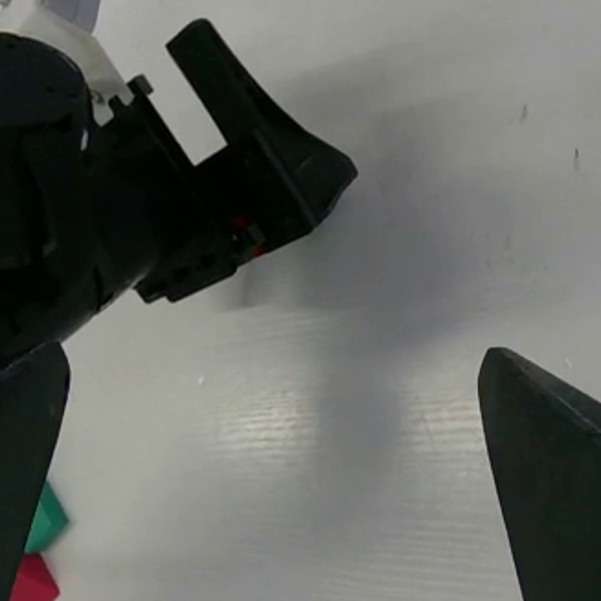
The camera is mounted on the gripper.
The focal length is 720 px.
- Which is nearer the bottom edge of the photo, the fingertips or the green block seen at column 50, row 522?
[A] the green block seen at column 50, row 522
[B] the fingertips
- A
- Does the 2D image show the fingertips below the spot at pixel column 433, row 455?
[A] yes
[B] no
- B
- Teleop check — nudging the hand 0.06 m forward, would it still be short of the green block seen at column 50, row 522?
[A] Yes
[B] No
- A
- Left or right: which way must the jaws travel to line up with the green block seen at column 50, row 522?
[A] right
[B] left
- B
